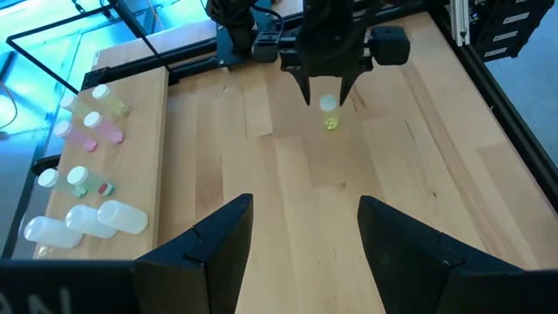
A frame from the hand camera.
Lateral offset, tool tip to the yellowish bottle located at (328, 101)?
57 mm right
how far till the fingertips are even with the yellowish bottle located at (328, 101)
321 mm
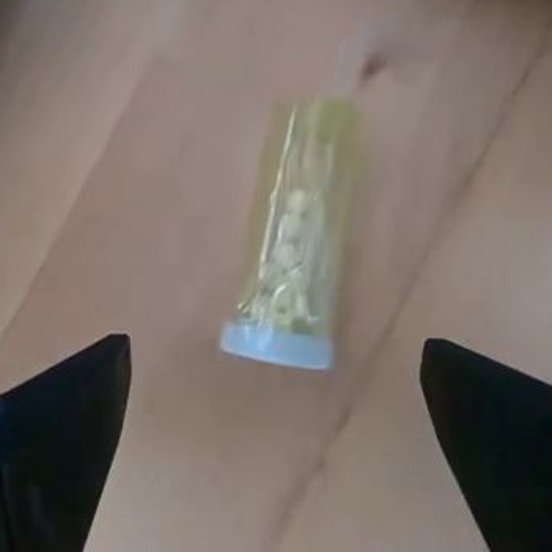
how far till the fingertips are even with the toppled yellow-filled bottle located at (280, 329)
27 mm
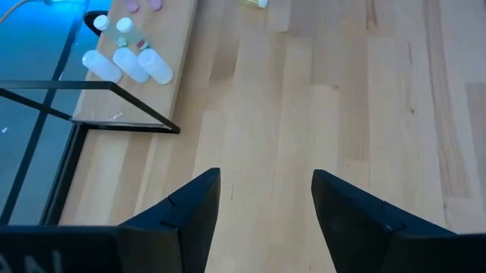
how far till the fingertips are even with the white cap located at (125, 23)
362 mm
